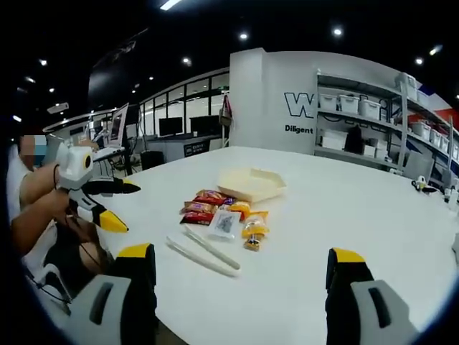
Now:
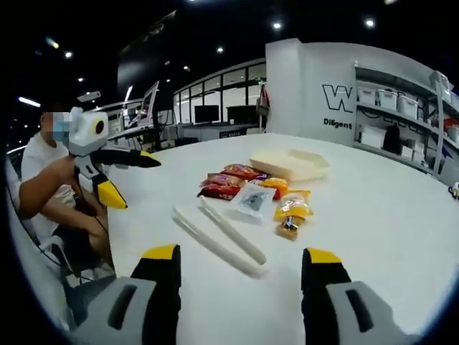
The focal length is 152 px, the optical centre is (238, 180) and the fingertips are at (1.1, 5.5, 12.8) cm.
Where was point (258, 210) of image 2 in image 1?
[229, 231]
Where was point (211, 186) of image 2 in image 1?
[190, 214]
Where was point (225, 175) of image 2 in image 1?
[199, 203]
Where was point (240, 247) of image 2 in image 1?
[221, 260]
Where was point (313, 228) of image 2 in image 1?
[270, 241]
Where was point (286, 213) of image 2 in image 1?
[250, 232]
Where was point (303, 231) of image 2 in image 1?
[263, 244]
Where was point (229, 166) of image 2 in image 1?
[200, 192]
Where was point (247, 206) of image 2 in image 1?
[221, 229]
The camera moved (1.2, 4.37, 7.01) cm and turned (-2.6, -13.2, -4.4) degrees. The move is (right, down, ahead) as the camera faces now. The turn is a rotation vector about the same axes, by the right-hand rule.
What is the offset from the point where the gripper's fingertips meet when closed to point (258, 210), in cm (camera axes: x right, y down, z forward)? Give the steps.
Match in image 1: (229, 231)
Lens distortion: too large to triangulate
Depth by eye ≈ 20.0 cm
Right of the camera = (x - centre x) · depth / focal length = (258 - 238) · 20.0 / 152 = 2.6 cm
Down from the camera = (y - centre y) · depth / focal length = (210 - 180) · 20.0 / 152 = 3.9 cm
Offset = (right, down, depth) - fingertips = (2.6, 3.9, 20.0) - (1.1, 5.5, 12.8) = (1.5, -1.6, 7.2) cm
If I closed now, would that point be between the fingertips? no
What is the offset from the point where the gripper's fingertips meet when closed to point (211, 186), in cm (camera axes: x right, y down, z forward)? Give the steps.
Match in image 1: (190, 214)
Lens distortion: too large to triangulate
Depth by eye ≈ 26.2 cm
Right of the camera = (x - centre x) · depth / focal length = (211 - 238) · 26.2 / 152 = -4.7 cm
Down from the camera = (y - centre y) · depth / focal length = (186 - 180) · 26.2 / 152 = 1.0 cm
Offset = (right, down, depth) - fingertips = (-4.7, 1.0, 26.2) - (1.1, 5.5, 12.8) = (-5.8, -4.5, 13.4) cm
If I closed now, would that point be between the fingertips? no
